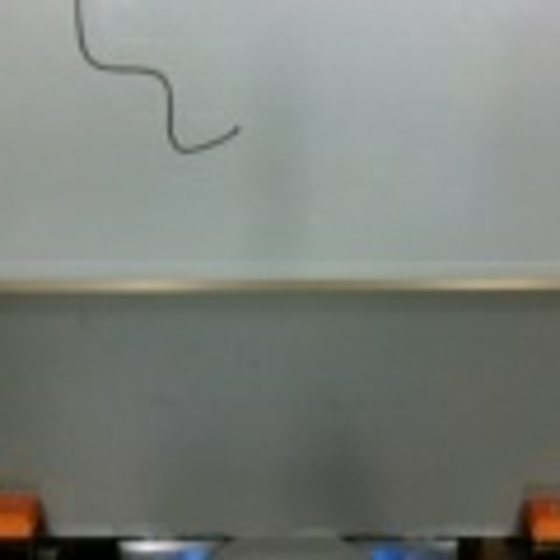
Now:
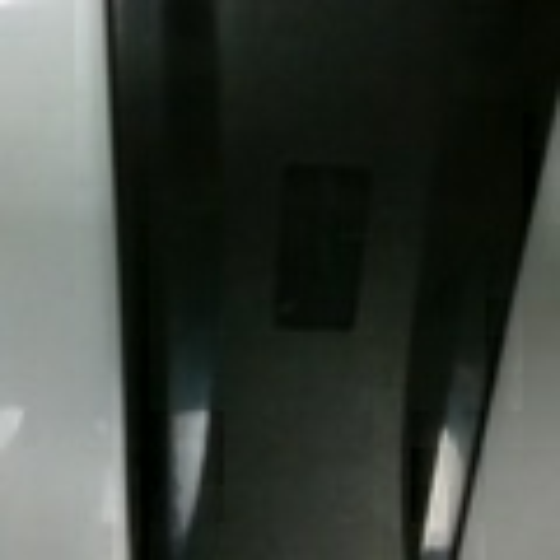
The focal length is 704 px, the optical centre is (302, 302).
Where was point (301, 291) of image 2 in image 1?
out of view
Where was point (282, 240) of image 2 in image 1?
out of view
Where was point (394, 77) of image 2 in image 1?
out of view
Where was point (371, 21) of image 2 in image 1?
out of view
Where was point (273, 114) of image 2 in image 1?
out of view
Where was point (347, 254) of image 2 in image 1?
out of view
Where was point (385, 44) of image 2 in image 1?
out of view
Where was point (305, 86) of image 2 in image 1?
out of view
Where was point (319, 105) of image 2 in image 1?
out of view
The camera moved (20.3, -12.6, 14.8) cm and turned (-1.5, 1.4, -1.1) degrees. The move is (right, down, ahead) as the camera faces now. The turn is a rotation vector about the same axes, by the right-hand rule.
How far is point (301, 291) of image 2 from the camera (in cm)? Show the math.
Same point in image 1: out of view, so can't triangulate
Depth: about 8.5 cm
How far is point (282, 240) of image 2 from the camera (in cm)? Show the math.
Same point in image 1: out of view, so can't triangulate
Depth: about 8.2 cm
